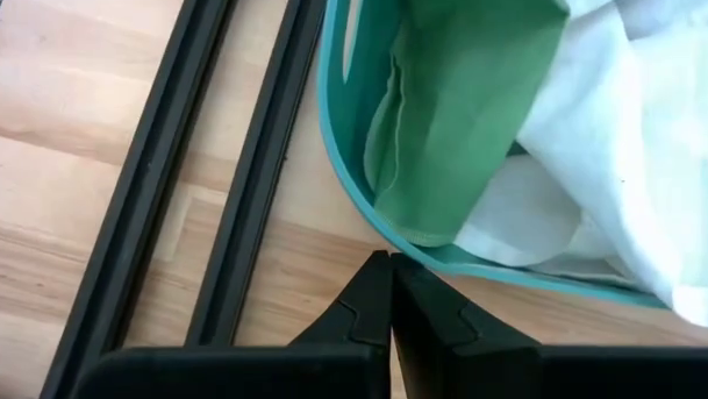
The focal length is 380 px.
Relative to the camera, the point at (148,191) sits at a depth of 0.20 m.
The straight-line distance between the point at (284,219) and the point at (4,269) is 0.15 m.
The photo places the point at (4,269) at a depth of 0.20 m.
Of the two, the point at (241,55) and the point at (92,315), the farther is the point at (241,55).
The point at (13,115) is at a depth of 0.21 m.
From the viewpoint of this photo, the point at (236,175) is 0.21 m away.
Taking depth into account, the point at (236,175) and the point at (92,315) are 0.10 m apart.
The photo places the point at (284,219) at a depth of 0.22 m.
